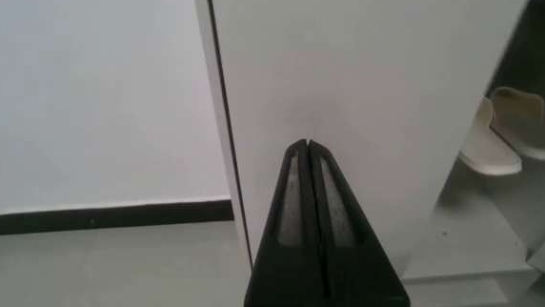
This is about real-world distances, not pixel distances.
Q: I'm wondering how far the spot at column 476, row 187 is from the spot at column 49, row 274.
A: 38.1 in
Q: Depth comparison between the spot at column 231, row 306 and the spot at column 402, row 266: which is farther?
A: the spot at column 231, row 306
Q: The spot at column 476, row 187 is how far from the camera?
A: 26.1 in
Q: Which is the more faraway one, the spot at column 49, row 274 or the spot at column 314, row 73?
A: the spot at column 49, row 274
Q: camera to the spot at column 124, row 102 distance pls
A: 23.4 in
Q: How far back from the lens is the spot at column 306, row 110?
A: 11.5 in
